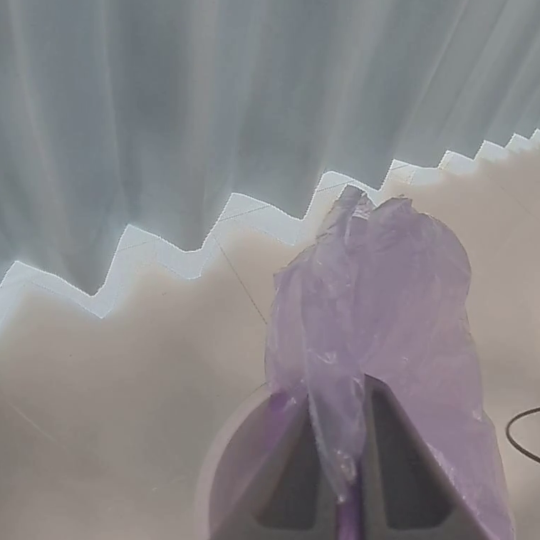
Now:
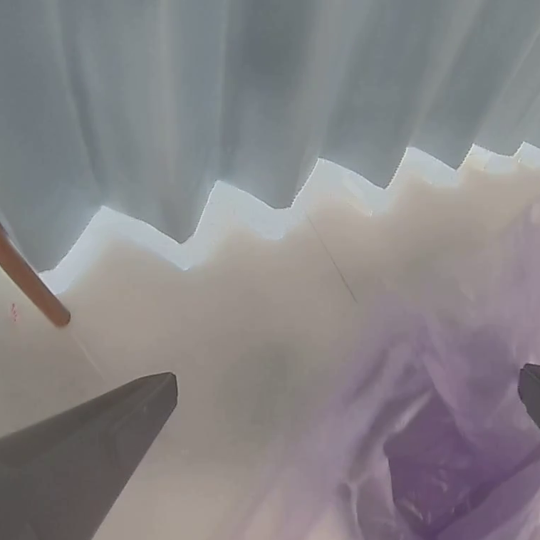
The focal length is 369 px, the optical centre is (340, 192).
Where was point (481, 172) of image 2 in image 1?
[407, 185]
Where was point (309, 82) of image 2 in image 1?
[195, 124]
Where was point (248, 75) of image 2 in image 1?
[136, 121]
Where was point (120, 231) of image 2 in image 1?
[35, 283]
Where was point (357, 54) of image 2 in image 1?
[254, 85]
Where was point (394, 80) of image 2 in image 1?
[295, 109]
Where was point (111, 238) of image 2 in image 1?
[27, 291]
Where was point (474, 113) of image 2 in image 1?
[389, 129]
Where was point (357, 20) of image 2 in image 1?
[250, 51]
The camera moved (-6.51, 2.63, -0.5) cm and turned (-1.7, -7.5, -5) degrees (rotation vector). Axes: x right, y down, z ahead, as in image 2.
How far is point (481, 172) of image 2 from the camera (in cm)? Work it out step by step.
Match in image 1: (407, 185)
Lens distortion: too large to triangulate
Estimated depth ≈ 87.2 cm
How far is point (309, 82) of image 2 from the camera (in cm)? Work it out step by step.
Match in image 1: (195, 124)
Lens distortion: too large to triangulate
Estimated depth ≈ 40.8 cm
